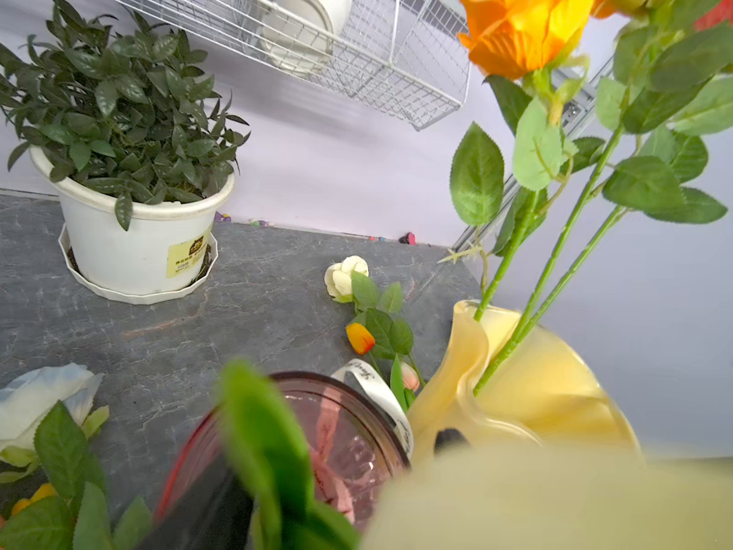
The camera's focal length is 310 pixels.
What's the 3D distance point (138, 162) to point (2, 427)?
That's roughly 198 millimetres.
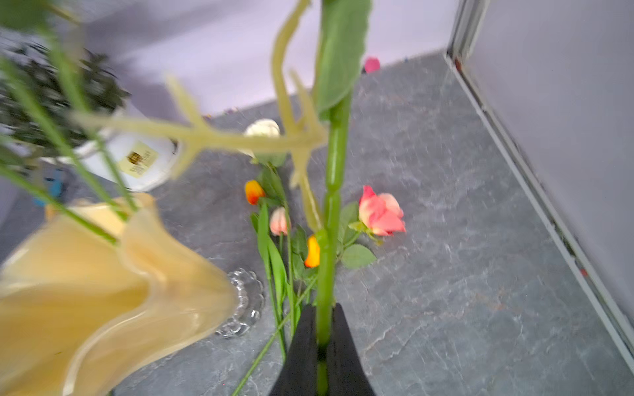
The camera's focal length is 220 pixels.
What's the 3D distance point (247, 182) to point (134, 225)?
That's roughly 248 millimetres.
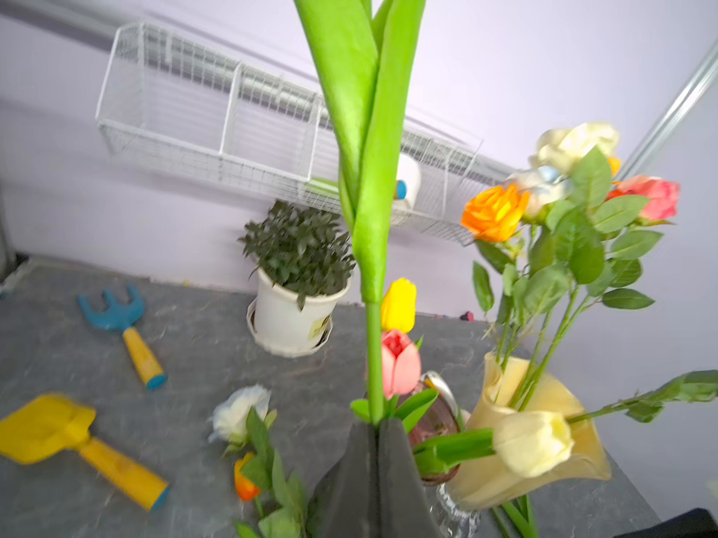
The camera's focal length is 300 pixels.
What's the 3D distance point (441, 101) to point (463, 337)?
That's roughly 539 millimetres.
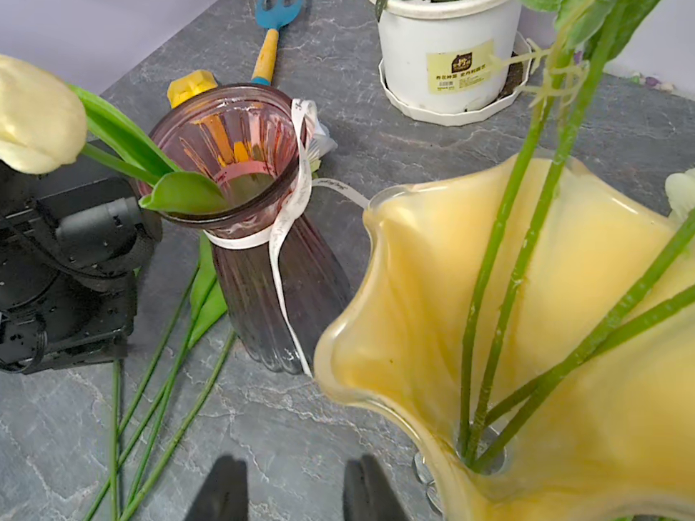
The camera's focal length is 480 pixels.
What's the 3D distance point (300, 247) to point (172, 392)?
That's roughly 198 millimetres.
